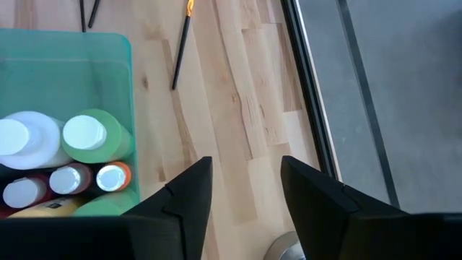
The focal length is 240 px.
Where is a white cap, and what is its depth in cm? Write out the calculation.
Pixel: (84, 131)
Edges: (84, 115), (84, 149)
Apparent span = 149 − 115 = 34 px
True span ≈ 2.7 cm
Depth = focal length × true span / apparent span = 240 × 2.7 / 34 = 19.1 cm
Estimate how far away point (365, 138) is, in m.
1.560
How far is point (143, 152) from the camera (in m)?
0.349
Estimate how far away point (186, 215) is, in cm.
6.2
